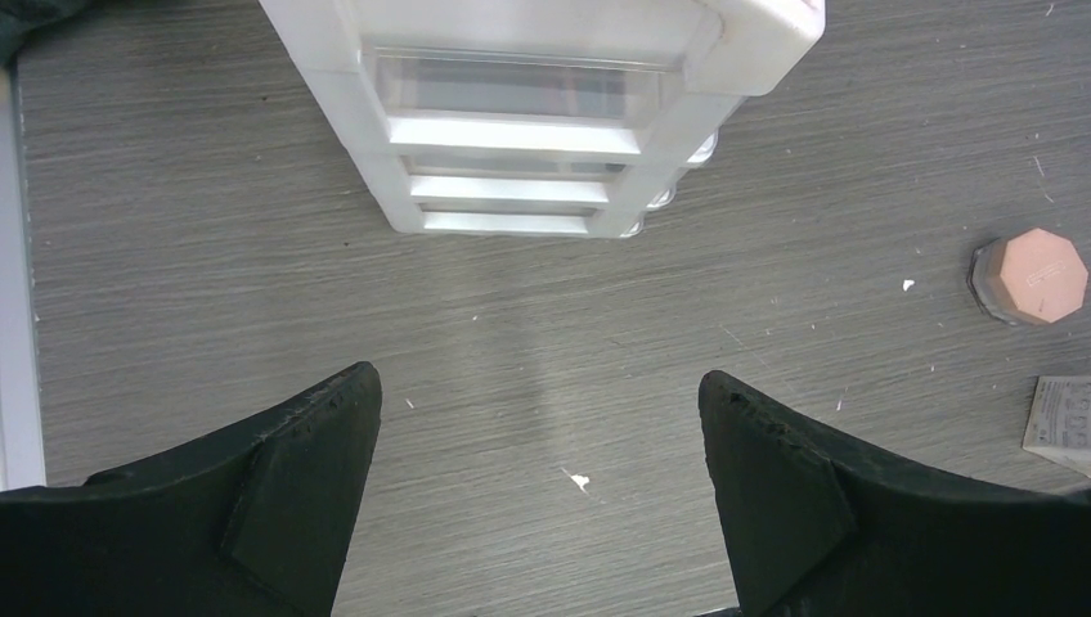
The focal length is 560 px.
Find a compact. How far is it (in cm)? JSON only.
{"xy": [1036, 277], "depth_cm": 38.5}
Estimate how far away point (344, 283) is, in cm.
36.6
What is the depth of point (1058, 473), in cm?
39.9
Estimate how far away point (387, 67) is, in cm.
18.5
